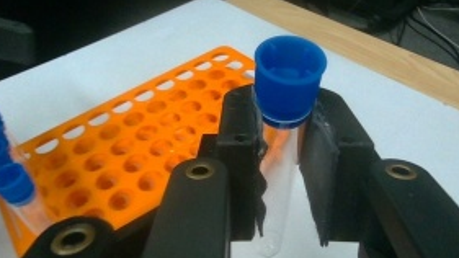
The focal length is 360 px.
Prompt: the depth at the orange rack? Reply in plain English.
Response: Roughly 274 mm from the viewpoint.

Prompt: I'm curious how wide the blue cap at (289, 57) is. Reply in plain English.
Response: Somewhere near 13 mm.

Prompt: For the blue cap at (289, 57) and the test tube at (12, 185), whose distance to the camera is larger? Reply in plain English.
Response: It would be the test tube.

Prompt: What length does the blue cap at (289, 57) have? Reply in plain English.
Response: That's around 20 mm.

